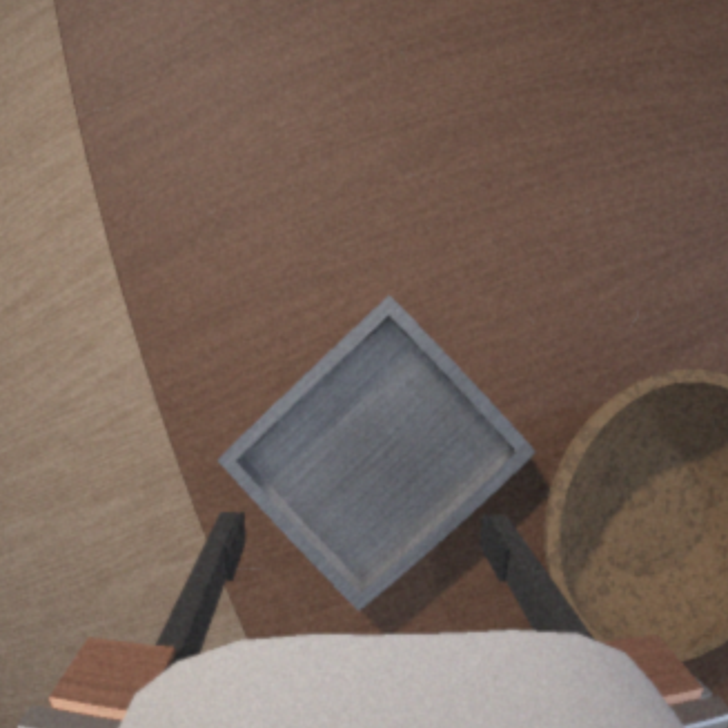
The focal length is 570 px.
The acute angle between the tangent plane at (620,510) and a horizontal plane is 0 degrees.
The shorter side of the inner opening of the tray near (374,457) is 71 mm.
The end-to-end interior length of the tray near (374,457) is 81 mm.
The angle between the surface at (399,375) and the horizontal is 0 degrees.
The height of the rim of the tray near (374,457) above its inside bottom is 13 mm.
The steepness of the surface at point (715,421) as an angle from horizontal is 48 degrees.
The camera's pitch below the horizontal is 85 degrees.
